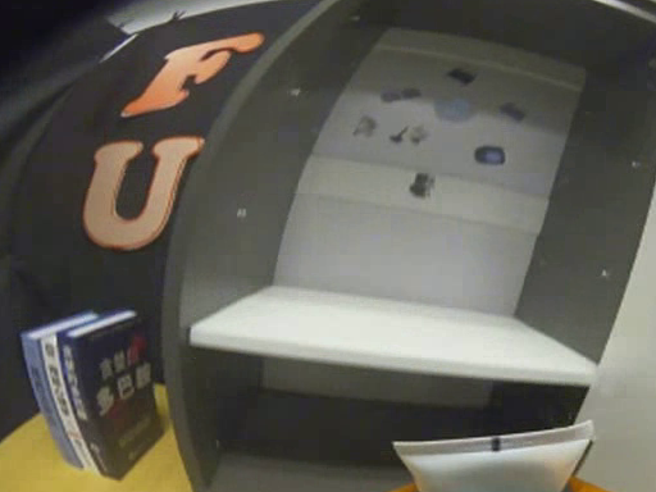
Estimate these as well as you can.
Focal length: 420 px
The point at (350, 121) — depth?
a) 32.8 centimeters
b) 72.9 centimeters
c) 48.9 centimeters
b
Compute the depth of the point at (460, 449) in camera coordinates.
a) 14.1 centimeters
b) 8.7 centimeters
b
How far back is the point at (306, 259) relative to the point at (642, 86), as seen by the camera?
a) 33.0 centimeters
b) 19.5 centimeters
a
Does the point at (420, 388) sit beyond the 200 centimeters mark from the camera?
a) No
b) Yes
a
